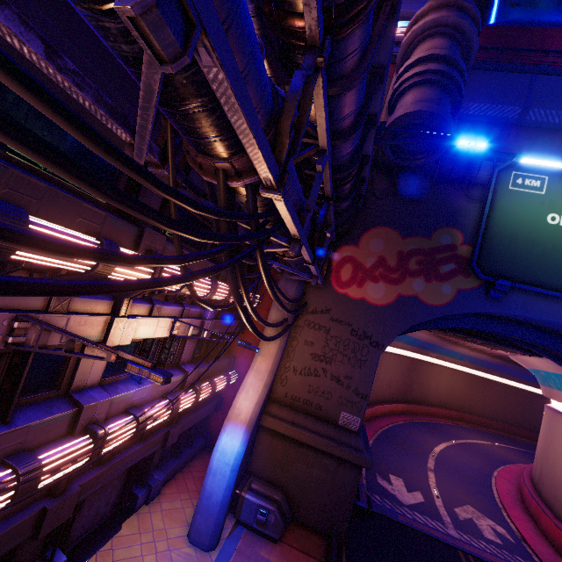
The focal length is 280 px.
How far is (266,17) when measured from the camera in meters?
4.62

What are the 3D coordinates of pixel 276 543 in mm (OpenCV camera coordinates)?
(-194, 10580, 11305)

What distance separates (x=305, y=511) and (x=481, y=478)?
70.8ft

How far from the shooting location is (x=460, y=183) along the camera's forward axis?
45.7 ft

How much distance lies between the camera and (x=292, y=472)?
13.1 meters

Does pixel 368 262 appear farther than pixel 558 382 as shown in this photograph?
No

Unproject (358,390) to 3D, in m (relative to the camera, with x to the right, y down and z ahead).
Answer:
(3.72, 5.24, 13.47)

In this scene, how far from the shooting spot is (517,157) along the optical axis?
1237 centimetres

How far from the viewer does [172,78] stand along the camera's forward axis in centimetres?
260

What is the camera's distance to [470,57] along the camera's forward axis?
41.6ft

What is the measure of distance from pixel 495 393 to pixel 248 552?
52.4 meters

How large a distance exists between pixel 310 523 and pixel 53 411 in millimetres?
12032

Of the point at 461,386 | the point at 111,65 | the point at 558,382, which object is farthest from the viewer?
the point at 461,386

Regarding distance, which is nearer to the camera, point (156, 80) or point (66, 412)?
point (156, 80)

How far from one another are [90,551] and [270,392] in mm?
8200

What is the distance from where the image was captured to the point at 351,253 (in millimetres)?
14508

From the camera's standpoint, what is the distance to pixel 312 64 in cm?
402

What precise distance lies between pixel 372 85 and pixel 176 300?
8.88 meters

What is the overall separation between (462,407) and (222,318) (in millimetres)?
48293

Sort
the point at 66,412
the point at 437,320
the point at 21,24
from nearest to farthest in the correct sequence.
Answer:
the point at 21,24 → the point at 66,412 → the point at 437,320

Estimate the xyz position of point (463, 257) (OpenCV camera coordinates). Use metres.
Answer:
(8.69, -1.11, 13.40)

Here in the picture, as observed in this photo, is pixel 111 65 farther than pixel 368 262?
No

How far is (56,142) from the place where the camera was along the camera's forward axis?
5582 millimetres
